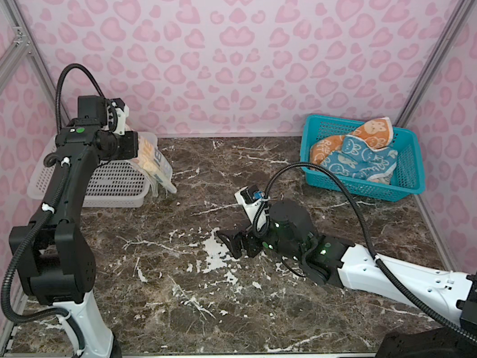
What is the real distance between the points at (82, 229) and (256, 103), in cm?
69.0
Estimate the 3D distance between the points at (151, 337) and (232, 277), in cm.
24.6
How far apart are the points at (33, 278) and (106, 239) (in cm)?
47.7
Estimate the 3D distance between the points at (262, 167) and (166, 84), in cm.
41.9
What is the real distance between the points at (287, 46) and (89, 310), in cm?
85.2
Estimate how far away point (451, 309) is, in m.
0.443
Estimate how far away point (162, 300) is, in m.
0.860
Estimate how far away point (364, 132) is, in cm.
111.1
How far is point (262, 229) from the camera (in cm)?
69.9
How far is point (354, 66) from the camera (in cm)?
105.7
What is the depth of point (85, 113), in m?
0.690
